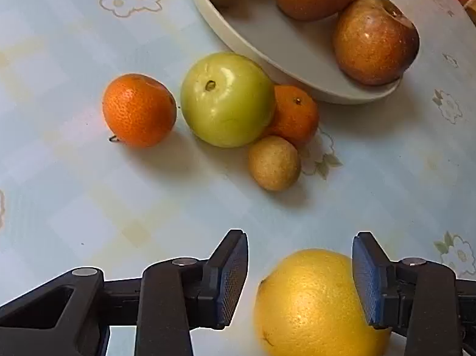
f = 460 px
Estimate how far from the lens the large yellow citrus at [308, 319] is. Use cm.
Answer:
Roughly 15.9 cm.
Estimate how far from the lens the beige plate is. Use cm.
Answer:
Roughly 31.8 cm.
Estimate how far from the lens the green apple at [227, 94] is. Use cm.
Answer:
Roughly 21.1 cm.
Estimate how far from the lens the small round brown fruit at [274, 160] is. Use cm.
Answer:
Roughly 22.7 cm.
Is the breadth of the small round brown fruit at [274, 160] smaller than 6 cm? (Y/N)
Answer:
Y
